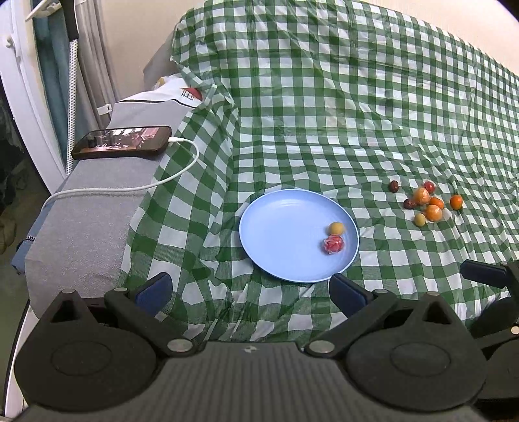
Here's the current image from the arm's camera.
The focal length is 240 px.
Q: To bring the yellow fruit seen at <336, 229> horizontally closer to the phone, is moving it rightward in the image the wrong way?
A: yes
Q: Should I advise someone starting from the yellow fruit seen at <336, 229> to search to the left in the image for the phone?
A: yes
Q: If the photo is revealed on screen with a downward wipe, which of the phone or the yellow fruit seen at <336, 229> shows up first?
A: the phone
